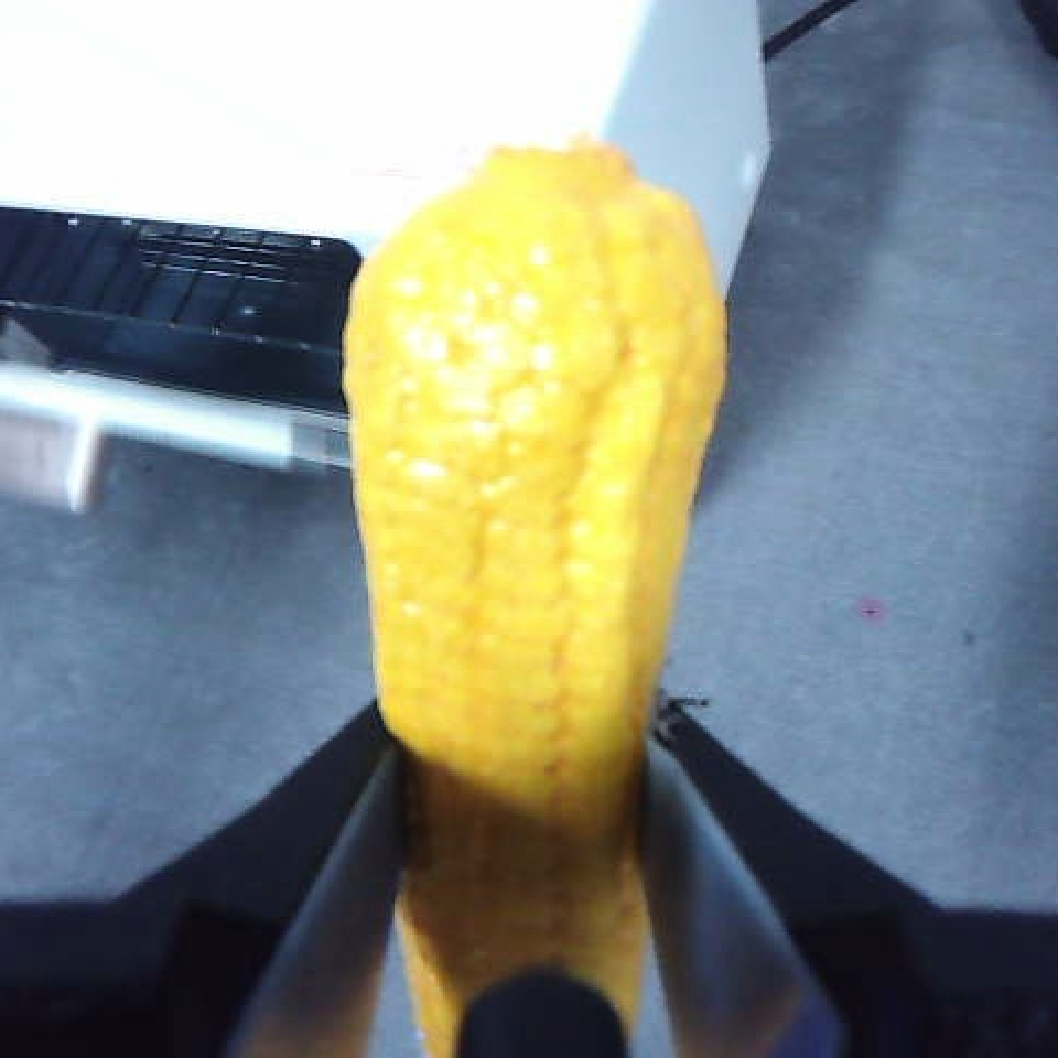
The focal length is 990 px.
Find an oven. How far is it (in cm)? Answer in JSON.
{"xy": [466, 87], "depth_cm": 30.1}
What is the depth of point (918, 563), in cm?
41.1
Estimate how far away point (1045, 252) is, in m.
0.46
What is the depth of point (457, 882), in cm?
8.4
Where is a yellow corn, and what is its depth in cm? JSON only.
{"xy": [534, 439], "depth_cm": 9.2}
